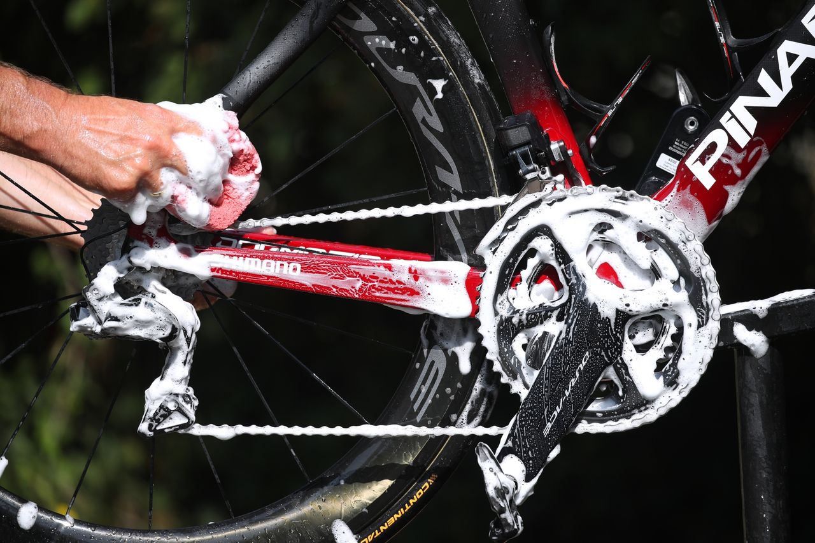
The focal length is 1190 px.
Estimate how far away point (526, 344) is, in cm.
102.8
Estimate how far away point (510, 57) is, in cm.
102.8
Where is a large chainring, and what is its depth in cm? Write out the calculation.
Pixel: (616, 282)
Edges: (494, 226), (704, 368)
Size in pixels = √((704 - 494)² + (368 - 226)²) = 254 px
Physical size ≈ 21.3 cm
Distance = focal length · physical size / size in pixels = 1190 · 21.3 / 254 = 99.8 cm
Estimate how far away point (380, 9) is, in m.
1.056
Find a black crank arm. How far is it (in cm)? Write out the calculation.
Pixel: (563, 377)
Edges: (527, 480), (597, 307)
Size in pixels = √((597 - 527)² + (480 - 307)²) = 187 px
Physical size ≈ 15.7 cm
Distance = focal length · physical size / size in pixels = 1190 · 15.7 / 187 = 99.9 cm
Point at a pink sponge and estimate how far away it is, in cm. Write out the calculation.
Pixel: (232, 183)
Edges: (201, 228), (249, 141)
Size in pixels = √((249 - 201)² + (228 - 141)²) = 99 px
Physical size ≈ 8.6 cm
Distance = focal length · physical size / size in pixels = 1190 · 8.6 / 99 = 103.4 cm
